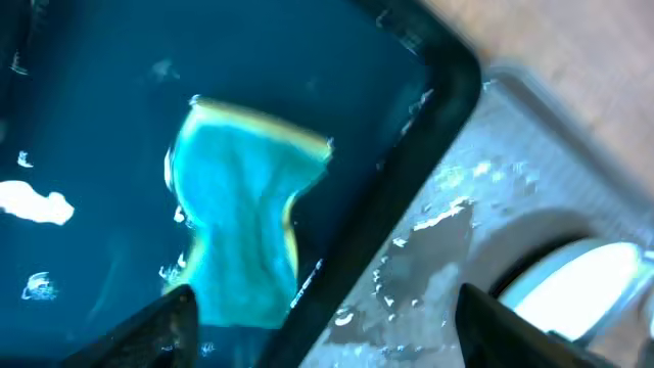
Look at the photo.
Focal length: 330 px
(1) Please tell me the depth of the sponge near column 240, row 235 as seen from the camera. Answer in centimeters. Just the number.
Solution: 16.4
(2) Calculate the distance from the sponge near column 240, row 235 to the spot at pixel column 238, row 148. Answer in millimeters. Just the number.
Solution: 45
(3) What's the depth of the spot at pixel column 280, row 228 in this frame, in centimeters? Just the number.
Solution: 16.8
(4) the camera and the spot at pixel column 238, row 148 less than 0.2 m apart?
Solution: yes
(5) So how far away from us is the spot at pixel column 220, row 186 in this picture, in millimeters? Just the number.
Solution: 151
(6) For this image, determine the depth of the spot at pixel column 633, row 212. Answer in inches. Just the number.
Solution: 12.8
